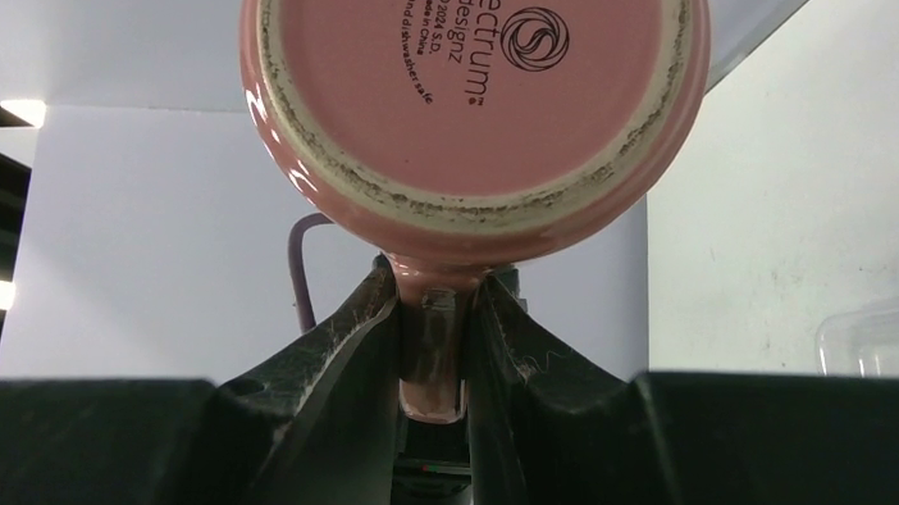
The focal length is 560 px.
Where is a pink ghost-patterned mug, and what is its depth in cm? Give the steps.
Location: (474, 41)
Edge pixels: (278, 164), (667, 164)
Span in pixels = 667 - 278 = 389 px
True span ≈ 6.8 cm
Distance = focal length · true span / span in pixels = 560 · 6.8 / 389 = 9.8 cm
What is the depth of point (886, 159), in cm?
36.6
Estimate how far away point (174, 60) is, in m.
0.713
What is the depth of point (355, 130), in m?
0.095
